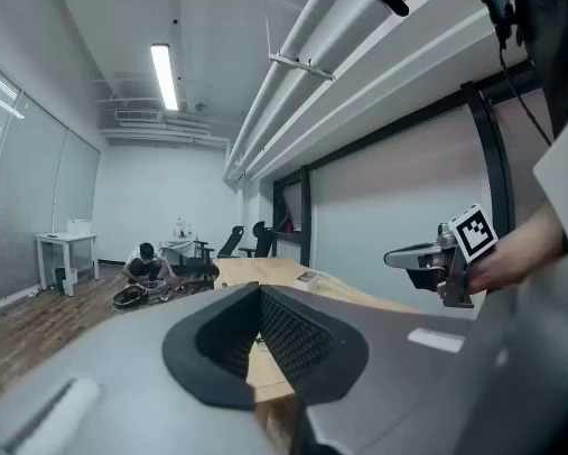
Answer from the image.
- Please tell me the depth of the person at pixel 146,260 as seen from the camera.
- I'd estimate 6.5 ft.
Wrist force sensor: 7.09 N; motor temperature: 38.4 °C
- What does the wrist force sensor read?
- The wrist force sensor reads 7.09 N.
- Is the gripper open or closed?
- Open
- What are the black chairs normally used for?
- Sitting on
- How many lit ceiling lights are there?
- One
